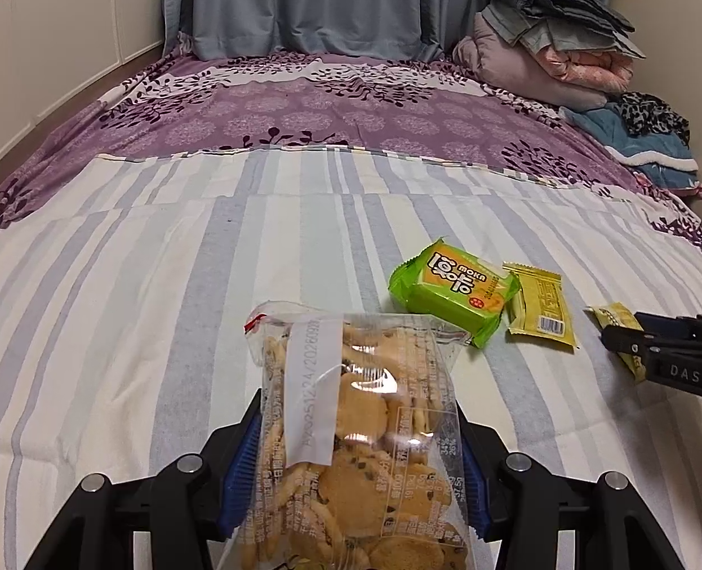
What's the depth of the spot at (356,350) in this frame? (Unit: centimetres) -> Roughly 10 cm
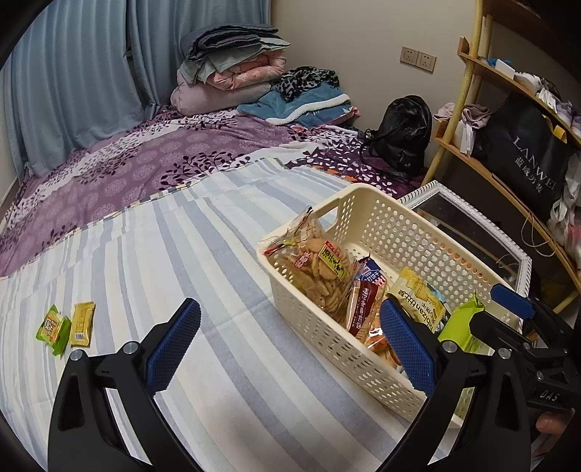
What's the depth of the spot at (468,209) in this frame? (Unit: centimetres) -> Roughly 49 cm
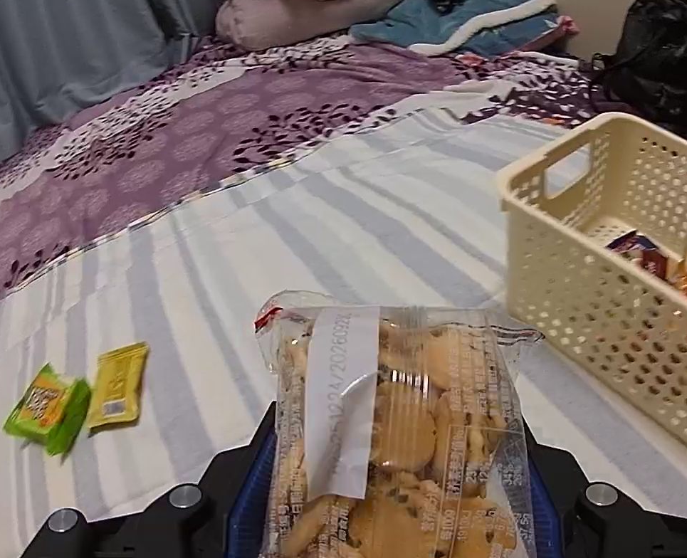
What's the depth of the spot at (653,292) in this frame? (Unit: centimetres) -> Roughly 17 cm
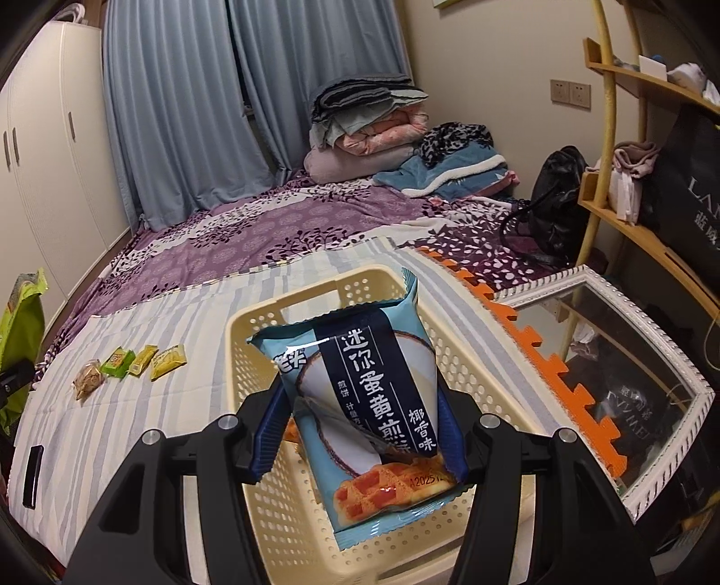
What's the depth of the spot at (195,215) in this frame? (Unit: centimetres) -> Roughly 137 cm
